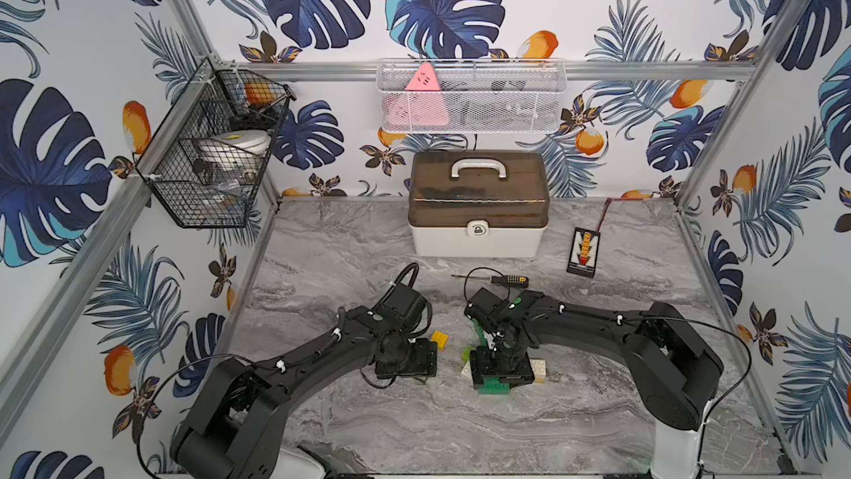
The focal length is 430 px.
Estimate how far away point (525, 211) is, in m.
1.001
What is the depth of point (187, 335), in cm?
89.0
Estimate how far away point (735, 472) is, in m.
0.796
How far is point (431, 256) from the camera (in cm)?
110.5
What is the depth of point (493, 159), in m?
1.019
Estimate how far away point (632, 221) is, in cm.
119.8
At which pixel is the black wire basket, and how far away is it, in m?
(207, 157), 0.820 m
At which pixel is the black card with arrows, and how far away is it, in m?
(582, 259), 1.076 m
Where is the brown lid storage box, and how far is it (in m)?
(463, 204), 0.953 m
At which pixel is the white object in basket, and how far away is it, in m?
(234, 145), 0.810 m
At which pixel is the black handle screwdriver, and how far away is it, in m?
(516, 281), 1.025 m
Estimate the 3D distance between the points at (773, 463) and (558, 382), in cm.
40.9
